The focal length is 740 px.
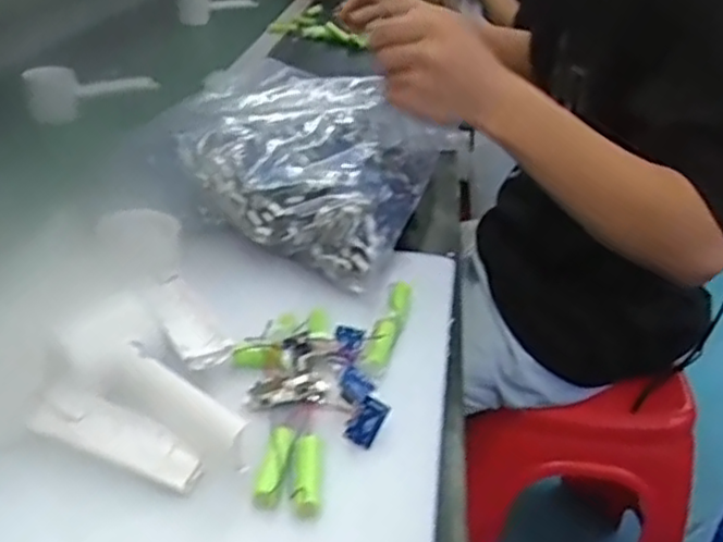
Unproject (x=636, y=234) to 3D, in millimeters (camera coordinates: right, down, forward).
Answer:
(241, -32, 644)

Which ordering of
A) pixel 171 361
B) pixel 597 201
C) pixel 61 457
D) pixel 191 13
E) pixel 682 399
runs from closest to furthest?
pixel 61 457
pixel 171 361
pixel 597 201
pixel 682 399
pixel 191 13

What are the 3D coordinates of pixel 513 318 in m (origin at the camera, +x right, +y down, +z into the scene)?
(0.179, 0.056, 0.867)

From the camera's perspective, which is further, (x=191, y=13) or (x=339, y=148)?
(x=191, y=13)

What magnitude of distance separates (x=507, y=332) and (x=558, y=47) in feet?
1.210

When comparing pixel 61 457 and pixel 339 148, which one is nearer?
pixel 61 457

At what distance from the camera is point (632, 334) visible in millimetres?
867

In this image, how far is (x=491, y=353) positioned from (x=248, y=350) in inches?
18.41

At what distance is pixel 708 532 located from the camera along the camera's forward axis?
134.1cm

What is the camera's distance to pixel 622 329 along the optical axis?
0.863 metres

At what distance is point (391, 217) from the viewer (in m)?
0.633

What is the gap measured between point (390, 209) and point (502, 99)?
131 millimetres

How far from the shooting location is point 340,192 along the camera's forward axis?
595mm

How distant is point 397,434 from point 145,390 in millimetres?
150

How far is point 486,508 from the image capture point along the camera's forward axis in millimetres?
1011

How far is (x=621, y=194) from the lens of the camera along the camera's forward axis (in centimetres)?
62.8

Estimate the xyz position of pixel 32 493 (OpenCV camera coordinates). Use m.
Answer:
(-0.174, 0.118, 0.388)

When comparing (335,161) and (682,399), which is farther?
(682,399)

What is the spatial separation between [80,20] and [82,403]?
1.465 meters

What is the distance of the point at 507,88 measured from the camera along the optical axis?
0.586 metres

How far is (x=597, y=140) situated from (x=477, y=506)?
0.589 meters

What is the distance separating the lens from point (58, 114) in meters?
0.887

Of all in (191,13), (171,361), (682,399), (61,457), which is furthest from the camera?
(191,13)
